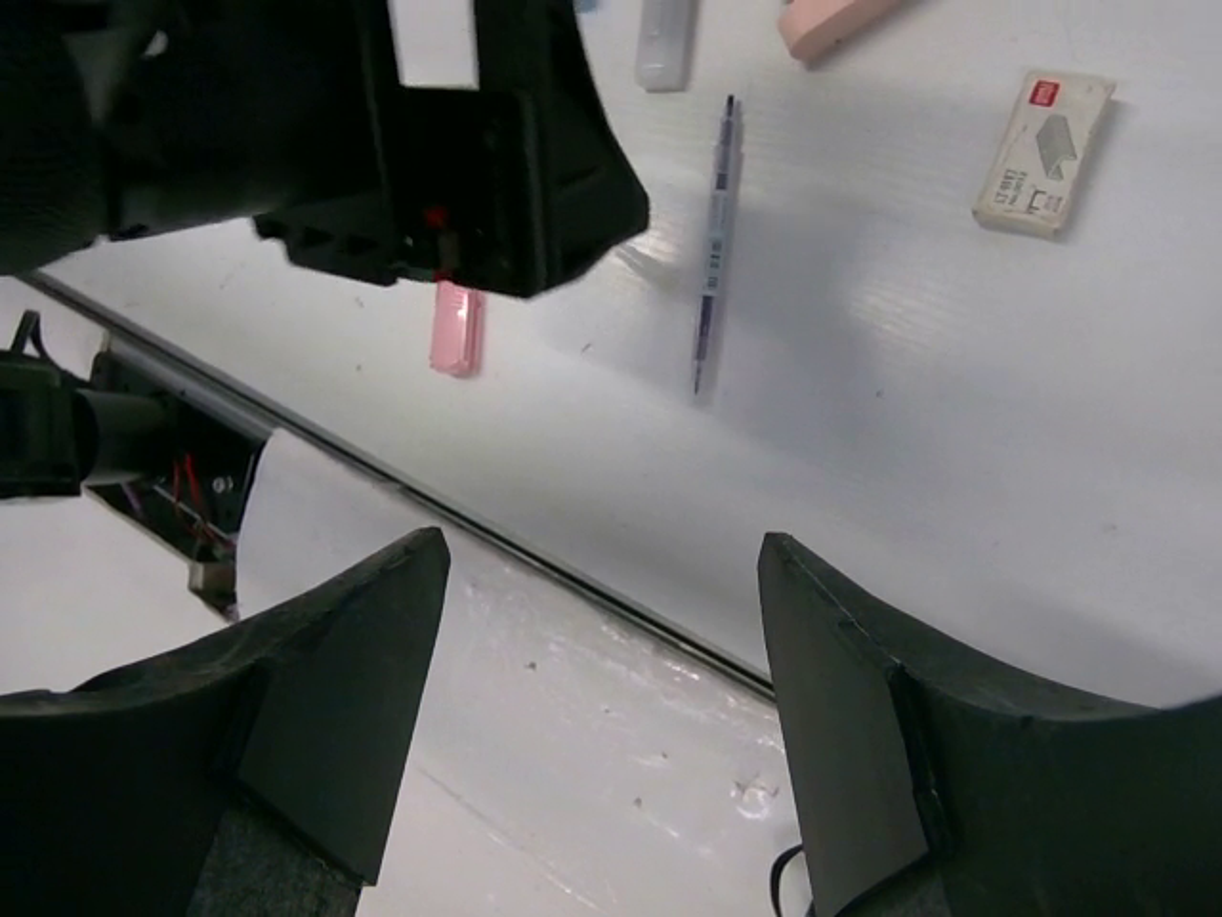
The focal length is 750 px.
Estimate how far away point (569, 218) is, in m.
0.214
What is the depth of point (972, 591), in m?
0.305
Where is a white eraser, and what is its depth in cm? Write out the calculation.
Position in the image: (1058, 113)
Edge pixels: (1004, 137), (1081, 165)
Size in pixels = √((1081 − 1004)² + (165 − 137)²) = 82 px
Physical size ≈ 2.9 cm
Depth = focal length × physical size / size in pixels = 750 × 2.9 / 82 = 26.5 cm
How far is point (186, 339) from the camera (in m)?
0.537
